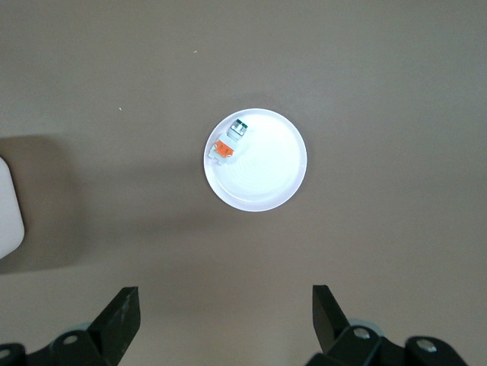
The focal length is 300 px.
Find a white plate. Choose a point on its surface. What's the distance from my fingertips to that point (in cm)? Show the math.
Where the fingertips would meet: at (225, 291), depth ≈ 16.4 cm
White plate: at (264, 171), depth ≈ 54.2 cm
Forward = object depth - fingertip depth = 54.2 - 16.4 = 37.8 cm
Right of the fingertips ≈ 4.6 cm
Down from the fingertips ≈ -8.2 cm
Straight-line distance = √(forward² + right² + down²) = √(37.8² + 4.6² + (-8.2)²) = 39.0 cm
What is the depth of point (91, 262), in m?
0.57
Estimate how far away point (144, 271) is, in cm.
57.8
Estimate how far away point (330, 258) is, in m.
0.58
